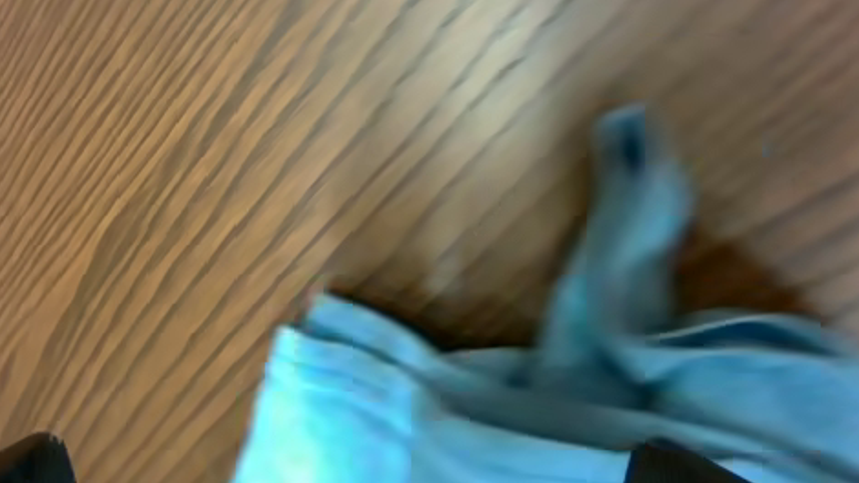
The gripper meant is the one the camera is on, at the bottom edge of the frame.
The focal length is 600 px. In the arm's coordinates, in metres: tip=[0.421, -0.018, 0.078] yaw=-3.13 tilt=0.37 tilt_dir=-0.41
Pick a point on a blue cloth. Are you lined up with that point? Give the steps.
Blue cloth: at (432, 471)
Where the gripper would land: (447, 295)
Error right in the picture ≈ 0.000 m
Error up in the picture ≈ -0.050 m
Picture right, in the arm's axes = (cos(yaw), sin(yaw)) = (cos(-3.13), sin(-3.13)) = (-1.000, -0.012)
Picture up, in the arm's axes = (-sin(yaw), cos(yaw)) = (0.012, -1.000)
Move = error right × picture right + error up × picture up = 0.000 × (-1.000, -0.012) + (-0.050) × (0.012, -1.000) = (-0.001, 0.050) m
Target = tip + move = (0.421, -0.018) + (-0.001, 0.050) = (0.420, 0.032) m
Length of the move = √((-0.001)² + 0.050²) = 0.050 m
Lined up (within 0.02 m)? 0.050 ≥ 0.02, so no
